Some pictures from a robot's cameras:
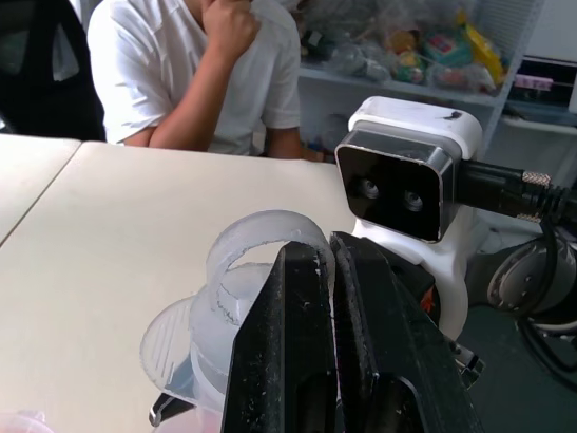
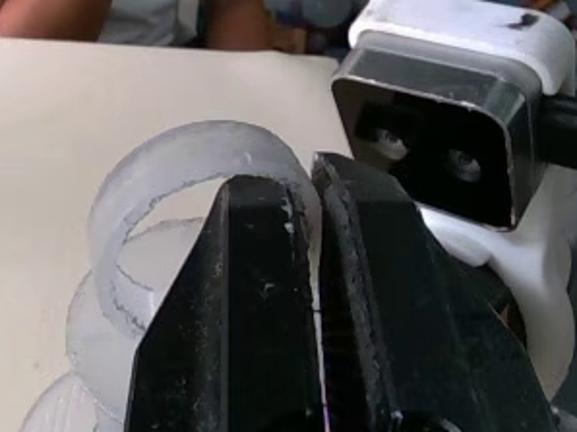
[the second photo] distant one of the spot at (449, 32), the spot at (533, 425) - The spot at (449, 32)
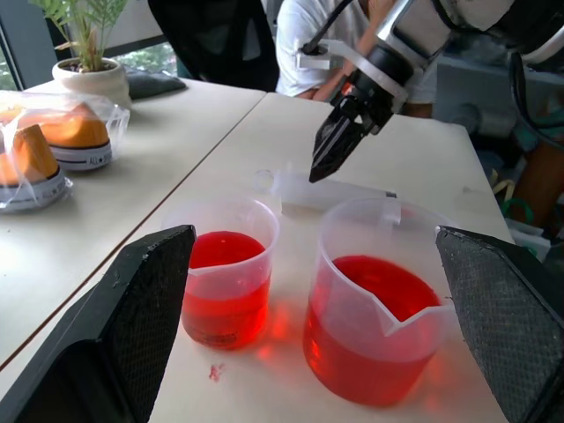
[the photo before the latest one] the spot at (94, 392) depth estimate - 110 mm
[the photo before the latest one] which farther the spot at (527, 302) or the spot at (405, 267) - The spot at (527, 302)
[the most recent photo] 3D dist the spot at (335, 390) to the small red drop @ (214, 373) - 80 mm
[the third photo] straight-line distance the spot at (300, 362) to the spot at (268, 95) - 606 mm
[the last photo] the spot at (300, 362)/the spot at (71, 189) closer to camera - The spot at (300, 362)
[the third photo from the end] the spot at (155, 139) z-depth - 761 mm
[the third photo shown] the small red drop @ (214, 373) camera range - 233 mm
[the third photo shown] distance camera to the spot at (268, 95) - 734 mm
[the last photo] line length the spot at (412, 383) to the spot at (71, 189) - 385 mm
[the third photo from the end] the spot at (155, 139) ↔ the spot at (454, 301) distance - 683 mm
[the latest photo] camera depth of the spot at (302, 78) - 867 mm
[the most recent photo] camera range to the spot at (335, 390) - 223 mm
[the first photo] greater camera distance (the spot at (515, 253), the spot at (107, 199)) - The spot at (107, 199)
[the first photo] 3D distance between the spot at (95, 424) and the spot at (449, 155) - 264 mm
